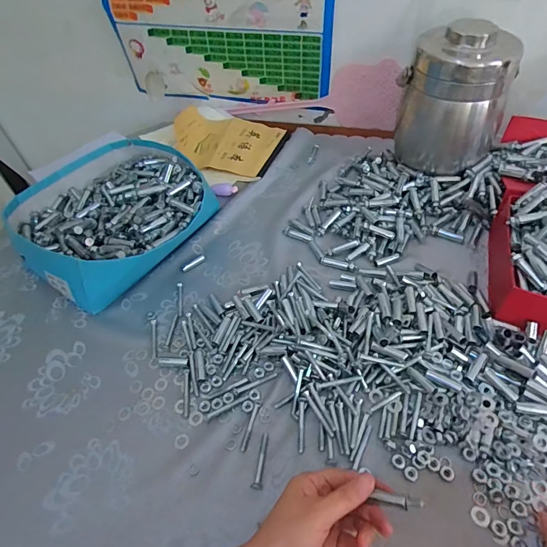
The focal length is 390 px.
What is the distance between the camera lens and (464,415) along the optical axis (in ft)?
1.368

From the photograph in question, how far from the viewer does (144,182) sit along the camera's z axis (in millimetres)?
636

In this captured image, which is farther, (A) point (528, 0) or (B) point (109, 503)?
(A) point (528, 0)

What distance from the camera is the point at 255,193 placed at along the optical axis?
2.341 feet

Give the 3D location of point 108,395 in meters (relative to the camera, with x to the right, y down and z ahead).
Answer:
(-0.201, 0.149, 0.476)

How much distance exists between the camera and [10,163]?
123.8cm

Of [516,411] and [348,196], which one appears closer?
[516,411]

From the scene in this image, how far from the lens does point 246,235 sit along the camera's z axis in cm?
64.7

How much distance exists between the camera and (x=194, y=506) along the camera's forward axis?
39.4 centimetres

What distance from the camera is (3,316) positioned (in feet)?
1.840

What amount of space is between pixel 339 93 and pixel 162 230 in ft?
1.652

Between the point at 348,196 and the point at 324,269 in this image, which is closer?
the point at 324,269

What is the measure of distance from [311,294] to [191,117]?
552mm

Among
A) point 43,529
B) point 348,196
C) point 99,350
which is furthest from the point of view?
point 348,196

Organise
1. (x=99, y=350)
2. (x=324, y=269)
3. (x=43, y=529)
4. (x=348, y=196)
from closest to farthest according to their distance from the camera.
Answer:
(x=43, y=529) → (x=99, y=350) → (x=324, y=269) → (x=348, y=196)

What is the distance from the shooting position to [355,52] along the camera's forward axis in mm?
738

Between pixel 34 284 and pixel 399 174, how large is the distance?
620mm

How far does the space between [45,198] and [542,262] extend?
0.721 metres

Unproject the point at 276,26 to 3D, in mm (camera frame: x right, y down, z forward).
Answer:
(6, -474, 736)

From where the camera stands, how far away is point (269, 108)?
88.8 cm

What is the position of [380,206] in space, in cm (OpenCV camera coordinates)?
(17.5, -11.0, 63.1)

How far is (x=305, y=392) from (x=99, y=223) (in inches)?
15.37

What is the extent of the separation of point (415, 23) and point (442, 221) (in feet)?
1.188
